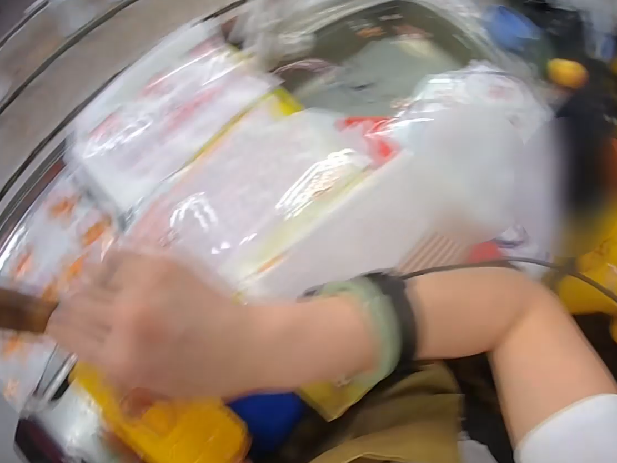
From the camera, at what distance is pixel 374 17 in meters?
0.56

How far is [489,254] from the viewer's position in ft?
1.32

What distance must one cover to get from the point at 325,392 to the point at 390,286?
18.7 cm

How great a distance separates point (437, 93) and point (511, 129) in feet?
0.44

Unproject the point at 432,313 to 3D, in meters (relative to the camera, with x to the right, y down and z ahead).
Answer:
(0.080, 0.054, 0.209)

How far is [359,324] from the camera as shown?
0.20 meters

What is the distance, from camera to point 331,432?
1.197 feet

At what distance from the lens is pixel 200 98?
439 mm

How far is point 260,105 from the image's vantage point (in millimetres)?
438

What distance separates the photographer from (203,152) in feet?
1.35

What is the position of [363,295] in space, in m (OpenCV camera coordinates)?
(0.034, 0.040, 0.210)

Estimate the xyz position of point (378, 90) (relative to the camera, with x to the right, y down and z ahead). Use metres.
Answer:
(0.119, -0.258, 0.578)

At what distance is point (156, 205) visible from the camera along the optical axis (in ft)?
1.26

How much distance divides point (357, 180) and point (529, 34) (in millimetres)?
544

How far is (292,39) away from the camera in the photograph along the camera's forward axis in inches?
17.30
